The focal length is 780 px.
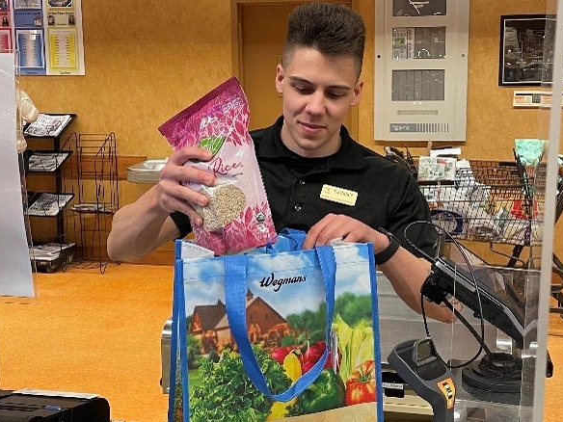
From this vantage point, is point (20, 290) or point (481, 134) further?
point (481, 134)

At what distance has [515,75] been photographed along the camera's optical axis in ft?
20.7

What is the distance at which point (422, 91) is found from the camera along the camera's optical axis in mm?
6409

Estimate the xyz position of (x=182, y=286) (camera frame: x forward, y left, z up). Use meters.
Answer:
(1.33, 0.17, -0.13)

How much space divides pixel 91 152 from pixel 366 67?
2.73m

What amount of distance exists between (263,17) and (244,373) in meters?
5.98

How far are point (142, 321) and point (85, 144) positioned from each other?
253 centimetres

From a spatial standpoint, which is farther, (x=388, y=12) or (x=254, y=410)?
(x=388, y=12)

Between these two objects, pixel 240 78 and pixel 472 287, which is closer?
pixel 472 287

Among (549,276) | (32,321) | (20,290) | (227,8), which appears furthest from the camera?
(227,8)

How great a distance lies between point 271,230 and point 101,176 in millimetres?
6016

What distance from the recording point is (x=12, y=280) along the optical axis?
1.90 meters

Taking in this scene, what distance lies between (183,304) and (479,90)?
5477mm

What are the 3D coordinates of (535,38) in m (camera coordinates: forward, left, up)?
(6.33, -2.08, 1.42)

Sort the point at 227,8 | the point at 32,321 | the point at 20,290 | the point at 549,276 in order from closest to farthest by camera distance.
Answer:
the point at 549,276
the point at 20,290
the point at 32,321
the point at 227,8

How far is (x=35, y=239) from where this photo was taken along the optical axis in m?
7.55

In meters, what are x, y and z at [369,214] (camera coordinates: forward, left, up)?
(2.02, -0.23, -0.01)

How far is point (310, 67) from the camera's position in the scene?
185 cm

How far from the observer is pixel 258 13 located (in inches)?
276

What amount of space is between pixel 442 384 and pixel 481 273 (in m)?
0.22

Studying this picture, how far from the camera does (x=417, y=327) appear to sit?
2.16m

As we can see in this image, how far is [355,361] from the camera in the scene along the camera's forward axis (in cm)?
144

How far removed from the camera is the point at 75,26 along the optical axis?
23.8ft
